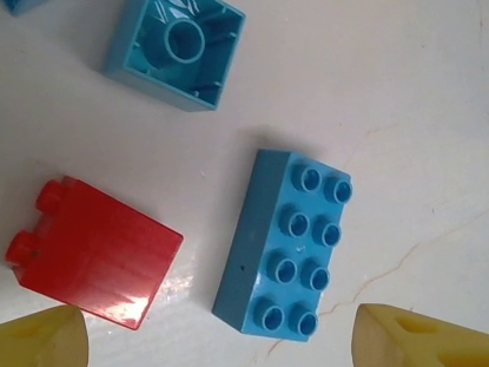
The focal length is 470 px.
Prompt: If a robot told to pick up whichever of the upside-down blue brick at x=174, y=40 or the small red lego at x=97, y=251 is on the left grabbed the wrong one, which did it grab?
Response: the upside-down blue brick

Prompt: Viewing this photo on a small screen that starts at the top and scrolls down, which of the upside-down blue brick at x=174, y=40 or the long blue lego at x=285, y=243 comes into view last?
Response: the long blue lego

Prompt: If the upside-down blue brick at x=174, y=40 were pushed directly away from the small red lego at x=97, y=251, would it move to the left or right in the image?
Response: right

